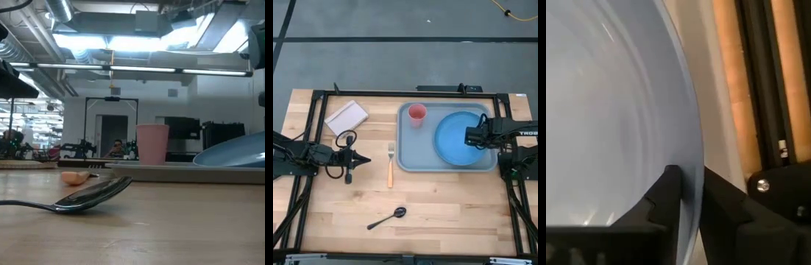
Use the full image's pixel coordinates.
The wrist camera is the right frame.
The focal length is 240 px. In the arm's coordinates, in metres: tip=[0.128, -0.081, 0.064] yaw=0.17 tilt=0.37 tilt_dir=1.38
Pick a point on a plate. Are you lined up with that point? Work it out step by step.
Plate: at (564, 110)
Where the gripper would land: (673, 159)
Error right in the picture: about -0.068 m
Error up in the picture: about 0.031 m
Picture right, in the arm's axes = (cos(yaw), sin(yaw)) = (cos(0.17), sin(0.17)) = (0.986, 0.169)
Picture up, in the arm's axes = (-sin(yaw), cos(yaw)) = (-0.169, 0.986)
Move = error right * picture right + error up * picture up = -0.068 * (0.986, 0.169) + 0.031 * (-0.169, 0.986) = (-0.072, 0.019) m
Target = tip + move = (0.128, -0.081) + (-0.072, 0.019) = (0.056, -0.062) m
Distance to move = sqrt((-0.072)^2 + 0.019^2) = 0.074 m
Lined up (within 0.02 m)? 0.074 >= 0.02, so no
